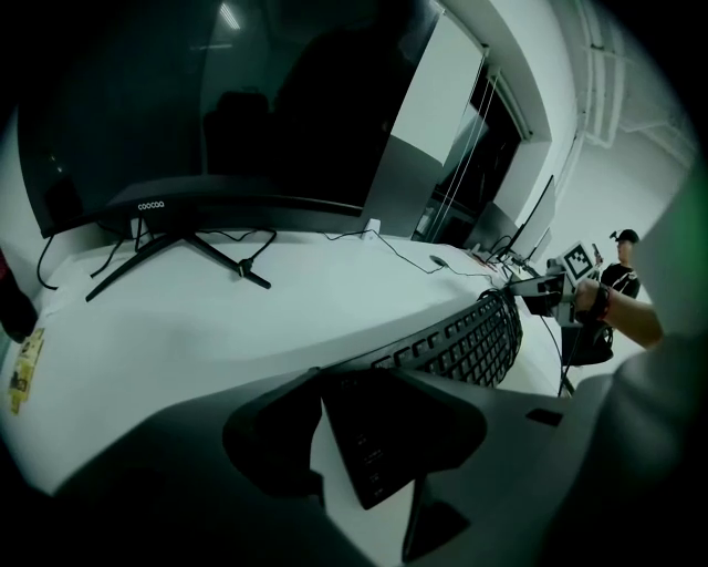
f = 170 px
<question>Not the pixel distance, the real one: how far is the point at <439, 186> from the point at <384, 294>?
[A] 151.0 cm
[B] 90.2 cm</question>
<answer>B</answer>
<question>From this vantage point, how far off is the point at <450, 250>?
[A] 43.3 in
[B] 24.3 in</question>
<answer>B</answer>
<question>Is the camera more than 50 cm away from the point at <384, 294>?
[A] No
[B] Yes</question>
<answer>A</answer>
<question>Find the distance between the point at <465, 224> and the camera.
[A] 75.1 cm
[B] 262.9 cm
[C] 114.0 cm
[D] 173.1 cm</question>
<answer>C</answer>
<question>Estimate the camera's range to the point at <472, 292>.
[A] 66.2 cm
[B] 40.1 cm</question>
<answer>B</answer>
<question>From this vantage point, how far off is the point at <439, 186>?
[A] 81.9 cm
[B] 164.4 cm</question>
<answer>A</answer>
